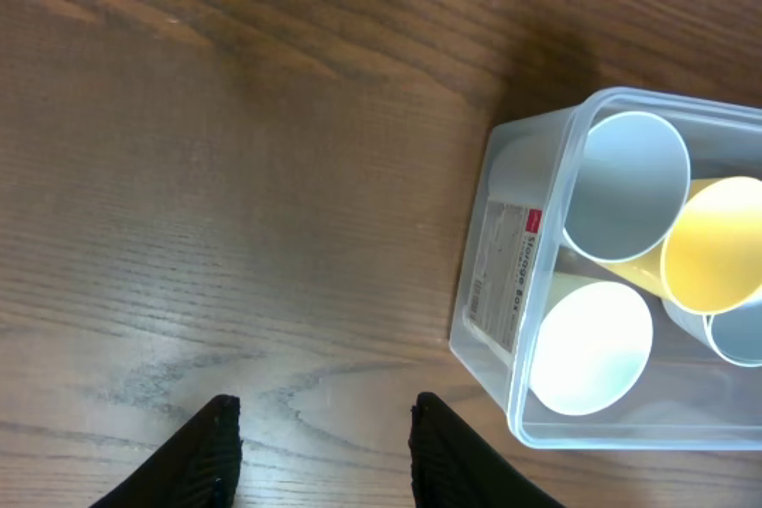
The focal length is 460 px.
1. What's the along-axis gap between the gripper tips and the container at pixel [689, 408]?
223 mm
2. Left or right of the claw is the container at pixel [689, 408]?
right
3. How deep is the white cup at pixel [596, 333] relative to the fingertips, in the gripper's pointing direction?
131 mm
